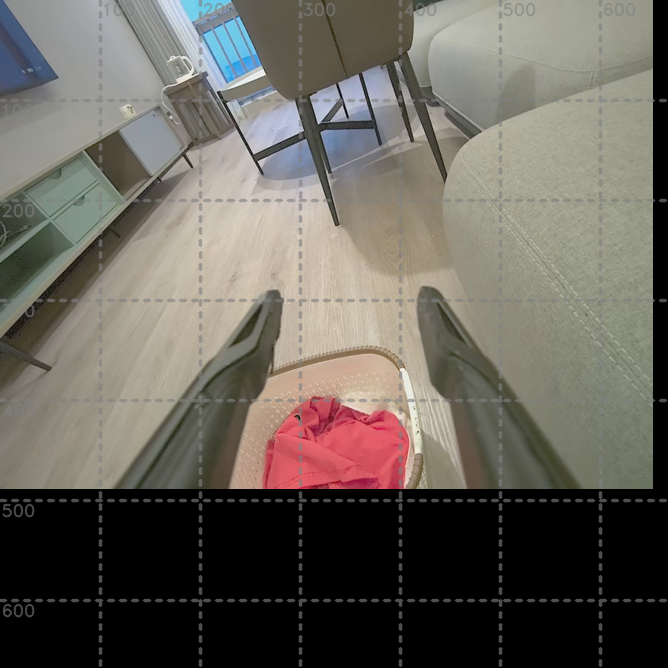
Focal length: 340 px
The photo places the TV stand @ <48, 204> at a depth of 5.0 ft.
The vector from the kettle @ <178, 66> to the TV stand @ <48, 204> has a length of 7.7 ft.
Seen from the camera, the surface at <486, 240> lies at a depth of 1.3 ft.
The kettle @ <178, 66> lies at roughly 10.8 ft from the camera.
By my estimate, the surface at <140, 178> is 7.4 ft from the camera.
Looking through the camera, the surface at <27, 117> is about 6.7 ft away.
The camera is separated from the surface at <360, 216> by 3.7 ft.
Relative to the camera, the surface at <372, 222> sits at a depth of 3.5 ft.
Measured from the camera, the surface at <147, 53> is 11.0 ft away.
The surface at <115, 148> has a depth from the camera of 7.0 ft.
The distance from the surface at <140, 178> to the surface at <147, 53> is 6.2 ft.
